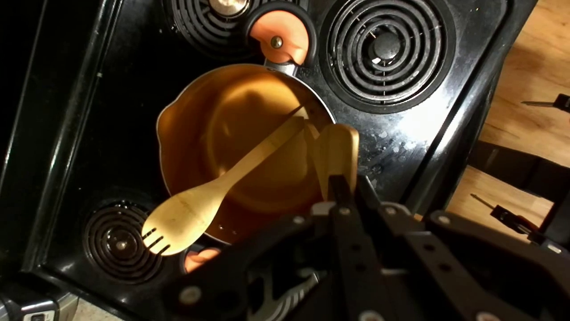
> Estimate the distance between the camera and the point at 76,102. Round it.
53 cm
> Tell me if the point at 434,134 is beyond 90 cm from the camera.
no
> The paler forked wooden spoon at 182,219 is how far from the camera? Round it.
40 cm
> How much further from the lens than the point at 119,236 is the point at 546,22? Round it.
62 cm
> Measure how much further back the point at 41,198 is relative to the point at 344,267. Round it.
48 cm
